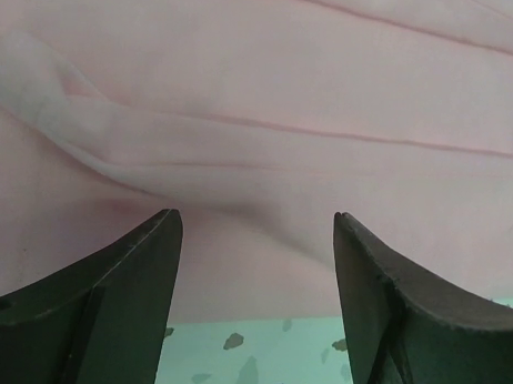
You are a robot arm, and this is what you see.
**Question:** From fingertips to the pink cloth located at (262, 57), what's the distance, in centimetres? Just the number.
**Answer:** 7.9

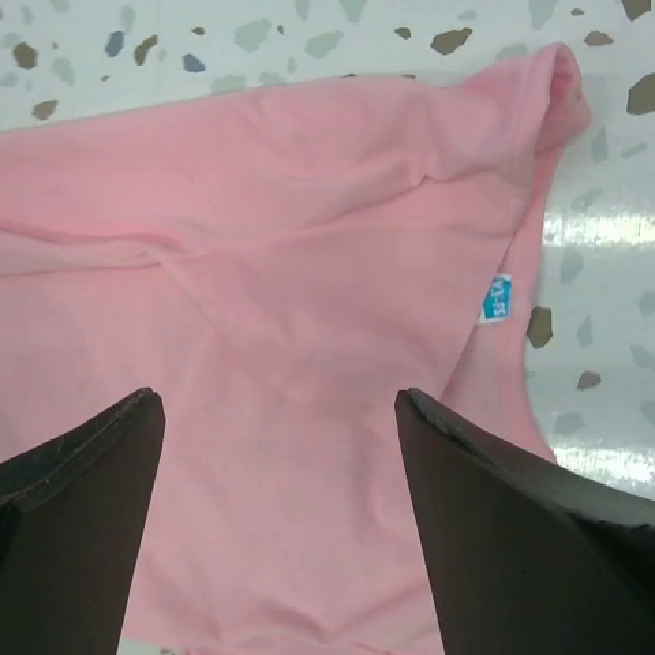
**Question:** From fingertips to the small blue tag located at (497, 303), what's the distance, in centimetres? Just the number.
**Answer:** 16.4

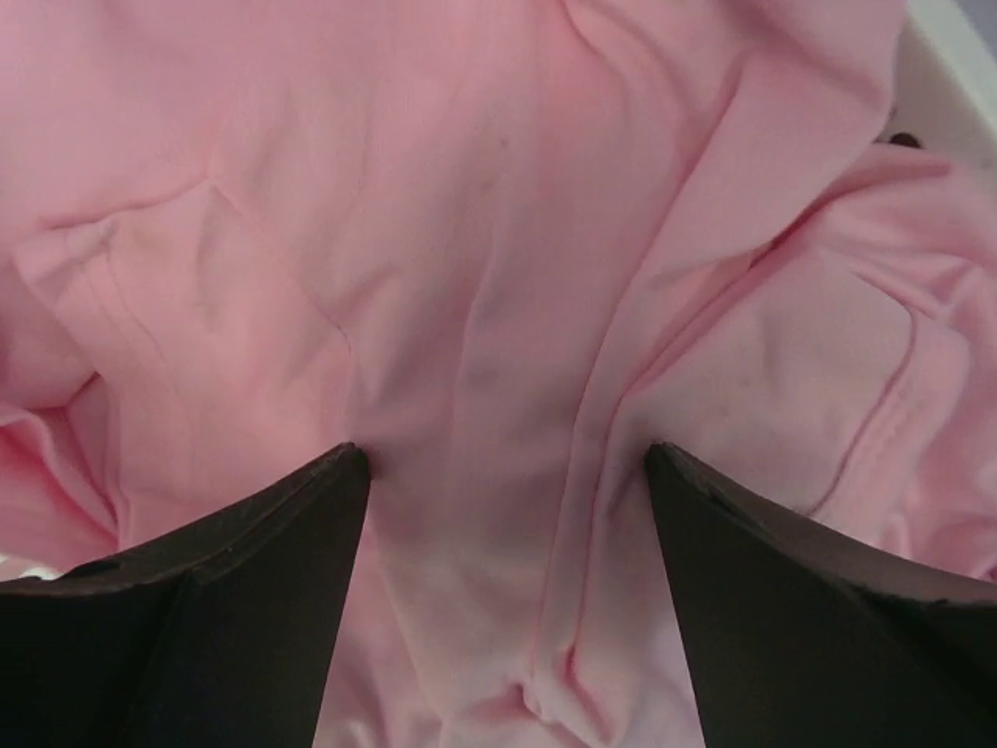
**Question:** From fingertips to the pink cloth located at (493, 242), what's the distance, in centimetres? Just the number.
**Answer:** 5.1

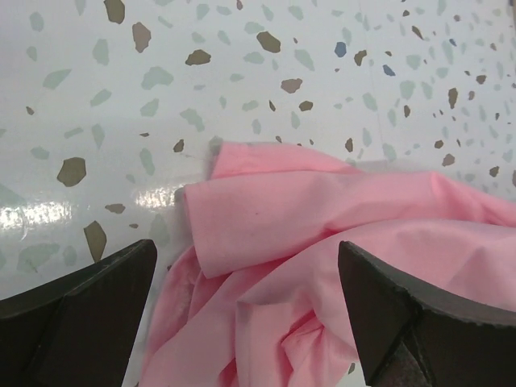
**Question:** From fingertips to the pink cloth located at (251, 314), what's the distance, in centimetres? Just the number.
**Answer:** 5.5

